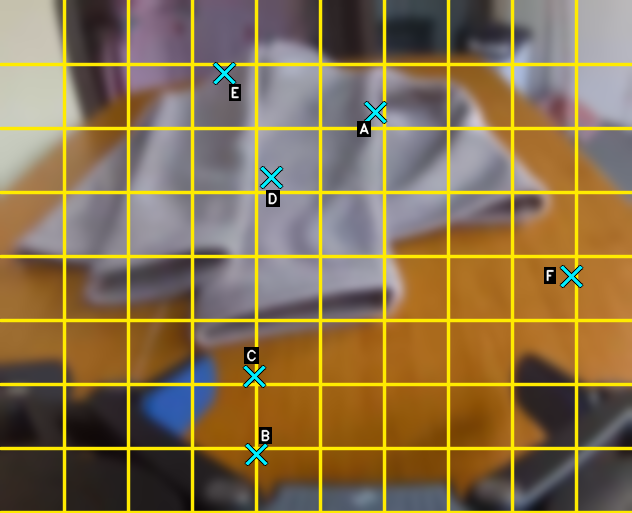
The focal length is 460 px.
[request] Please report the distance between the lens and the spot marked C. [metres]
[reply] 0.17 m.
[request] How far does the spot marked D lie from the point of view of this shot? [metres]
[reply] 0.28 m.
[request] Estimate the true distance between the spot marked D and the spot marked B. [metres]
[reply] 0.18 m.
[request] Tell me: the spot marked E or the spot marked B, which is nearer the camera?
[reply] The spot marked B.
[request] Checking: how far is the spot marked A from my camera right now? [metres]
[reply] 0.31 m.
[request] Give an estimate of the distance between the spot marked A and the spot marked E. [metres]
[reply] 0.21 m.
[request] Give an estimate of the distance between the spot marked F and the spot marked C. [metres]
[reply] 0.15 m.
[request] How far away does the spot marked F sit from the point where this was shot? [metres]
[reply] 0.19 m.
